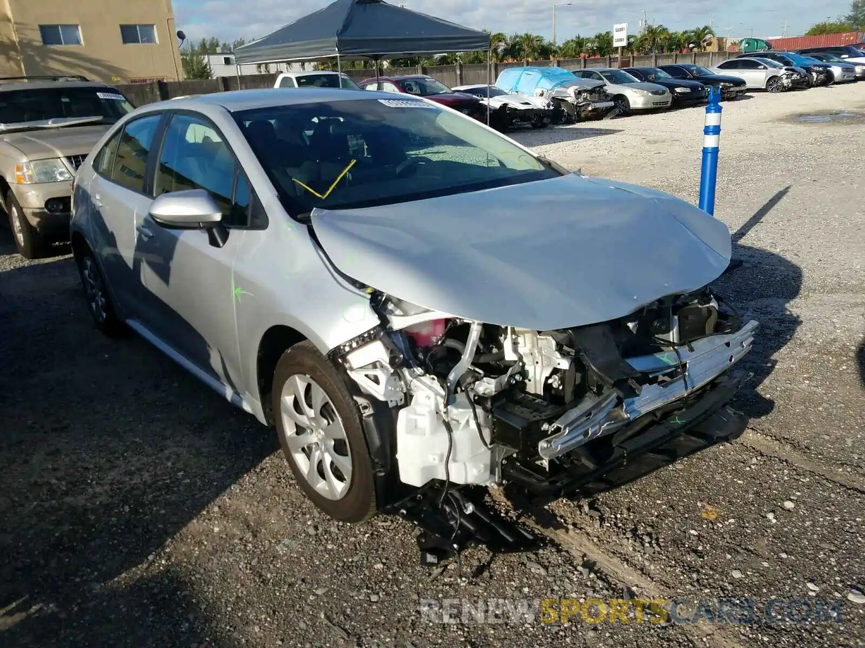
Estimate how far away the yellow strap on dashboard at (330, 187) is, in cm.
332.2
